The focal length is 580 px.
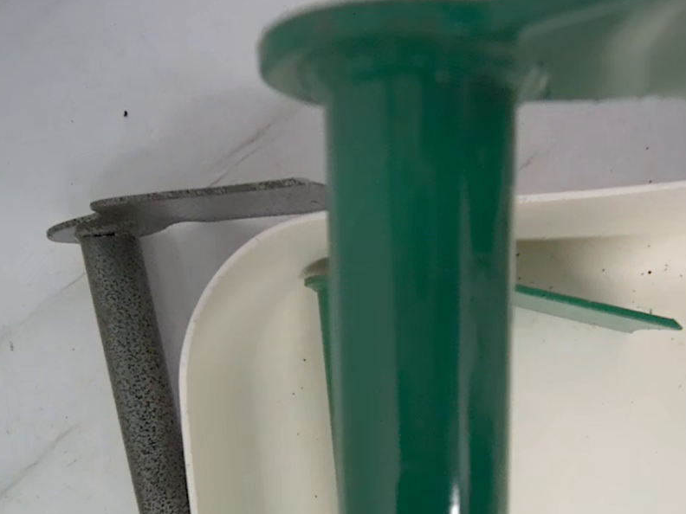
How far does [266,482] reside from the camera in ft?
0.796

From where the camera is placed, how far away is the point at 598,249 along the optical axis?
248 millimetres

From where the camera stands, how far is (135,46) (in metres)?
0.282

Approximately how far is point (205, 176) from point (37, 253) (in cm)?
8.0

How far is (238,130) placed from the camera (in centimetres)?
27.4

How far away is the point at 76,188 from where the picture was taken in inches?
10.89

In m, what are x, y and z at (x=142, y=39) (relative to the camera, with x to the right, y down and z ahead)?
(-0.084, -0.085, 0.282)

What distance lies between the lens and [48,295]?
10.71 inches

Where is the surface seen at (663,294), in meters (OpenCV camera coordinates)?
(0.142, 0.016, 0.245)

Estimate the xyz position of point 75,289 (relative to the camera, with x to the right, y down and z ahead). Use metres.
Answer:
(-0.115, 0.016, 0.271)

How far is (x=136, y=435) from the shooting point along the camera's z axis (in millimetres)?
235

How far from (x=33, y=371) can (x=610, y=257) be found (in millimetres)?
258

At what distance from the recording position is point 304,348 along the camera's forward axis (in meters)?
0.251

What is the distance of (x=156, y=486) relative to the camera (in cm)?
23.2

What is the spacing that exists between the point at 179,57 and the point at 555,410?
219mm

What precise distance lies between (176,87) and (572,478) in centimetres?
23.7
